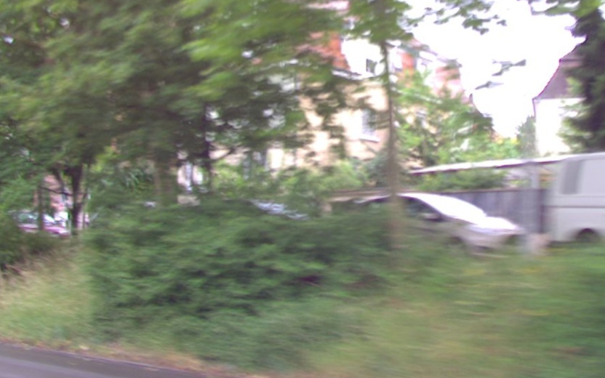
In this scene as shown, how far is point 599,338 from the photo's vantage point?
24.3ft

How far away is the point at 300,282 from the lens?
1171 cm

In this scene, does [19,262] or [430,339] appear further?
[19,262]

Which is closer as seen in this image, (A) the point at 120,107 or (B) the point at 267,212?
(B) the point at 267,212

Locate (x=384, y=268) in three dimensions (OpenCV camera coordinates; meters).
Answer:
(1.33, 1.25, 11.59)

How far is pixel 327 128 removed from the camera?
16072mm

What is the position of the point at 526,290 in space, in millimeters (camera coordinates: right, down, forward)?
(2982, 1307, 9352)

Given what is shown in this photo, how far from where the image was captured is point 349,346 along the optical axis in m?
9.35

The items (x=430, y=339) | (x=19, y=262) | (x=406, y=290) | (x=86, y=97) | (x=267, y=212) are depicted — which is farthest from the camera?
(x=19, y=262)

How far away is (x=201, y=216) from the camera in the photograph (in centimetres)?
1351

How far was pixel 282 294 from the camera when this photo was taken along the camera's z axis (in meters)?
11.0

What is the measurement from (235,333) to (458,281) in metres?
3.39

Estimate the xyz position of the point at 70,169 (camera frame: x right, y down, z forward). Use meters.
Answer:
(-5.54, -0.44, 18.26)

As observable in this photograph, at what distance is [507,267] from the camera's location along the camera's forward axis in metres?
10.5

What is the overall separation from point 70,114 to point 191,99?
128 inches

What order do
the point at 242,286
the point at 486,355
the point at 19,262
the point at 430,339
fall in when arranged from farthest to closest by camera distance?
the point at 19,262, the point at 242,286, the point at 430,339, the point at 486,355

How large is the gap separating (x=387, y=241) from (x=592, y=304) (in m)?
4.79

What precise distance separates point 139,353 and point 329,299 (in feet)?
12.1

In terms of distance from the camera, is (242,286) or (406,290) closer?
(406,290)

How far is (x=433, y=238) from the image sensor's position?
11438 millimetres

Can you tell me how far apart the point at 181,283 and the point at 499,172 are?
40.2ft

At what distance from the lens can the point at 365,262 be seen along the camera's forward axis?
11.9 metres

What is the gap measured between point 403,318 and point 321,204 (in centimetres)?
310
